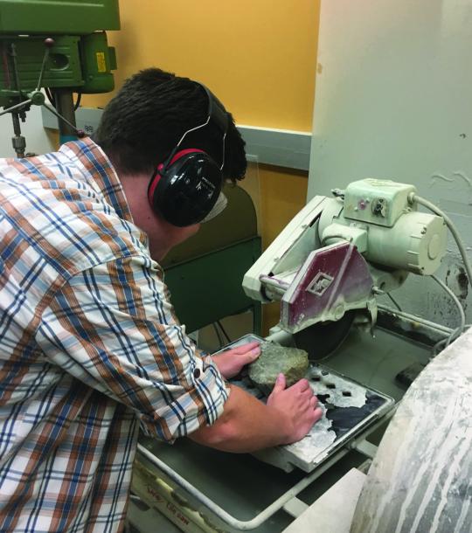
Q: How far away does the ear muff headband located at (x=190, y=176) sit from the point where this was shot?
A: 1.41 m.
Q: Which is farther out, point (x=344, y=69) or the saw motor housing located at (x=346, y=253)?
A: Point (x=344, y=69).
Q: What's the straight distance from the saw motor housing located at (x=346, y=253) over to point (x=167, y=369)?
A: 0.49 m.
